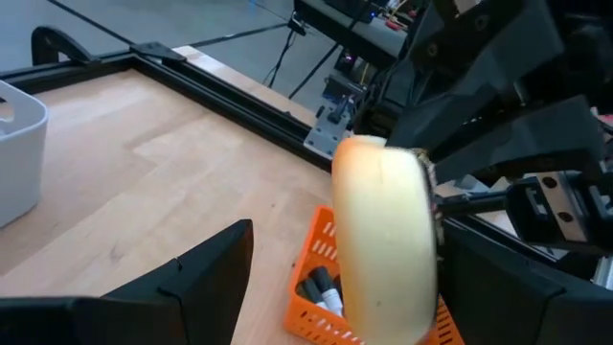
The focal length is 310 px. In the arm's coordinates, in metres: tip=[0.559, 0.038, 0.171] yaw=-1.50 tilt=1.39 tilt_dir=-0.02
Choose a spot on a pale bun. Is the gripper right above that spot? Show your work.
Pale bun: at (386, 239)
Where the gripper would land: (337, 229)
Gap right in the picture ~ 0.007 m
Gap up in the picture ~ -0.017 m
Picture right, in the arm's axes = (cos(yaw), sin(yaw)) = (cos(-1.50), sin(-1.50)) = (0.071, -0.997)
Picture up, in the arm's axes = (-sin(yaw), cos(yaw)) = (0.997, 0.071)
Move = gap right * picture right + gap up * picture up = 0.007 * (0.071, -0.997) + (-0.017) * (0.997, 0.071) = (-0.016, -0.008) m
Goal = tip + move = (0.559, 0.038) + (-0.016, -0.008) = (0.543, 0.030) m
Length of the move = sqrt((-0.016)**2 + (-0.008)**2) = 0.018 m
Lined up (within 0.02 m)? 0.018 < 0.02, so yes
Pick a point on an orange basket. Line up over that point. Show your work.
Orange basket: at (311, 322)
Where the gripper would land: (337, 229)
Gap right in the picture ~ 0.049 m, after correcting for the viewing angle (in raw pixels, the point is left of the landing spot)
Gap up in the picture ~ 0.054 m, after correcting for the viewing angle (in raw pixels, the point is below the landing spot)
Picture right, in the arm's axes = (cos(yaw), sin(yaw)) = (cos(-1.50), sin(-1.50)) = (0.071, -0.997)
Picture up, in the arm's axes = (-sin(yaw), cos(yaw)) = (0.997, 0.071)
Move = gap right * picture right + gap up * picture up = 0.049 * (0.071, -0.997) + 0.054 * (0.997, 0.071) = (0.057, -0.045) m
Goal = tip + move = (0.559, 0.038) + (0.057, -0.045) = (0.616, -0.007) m
Length of the move = sqrt(0.057**2 + (-0.045)**2) = 0.073 m
Lined up already (within 0.02 m)? 0.073 >= 0.02, so no
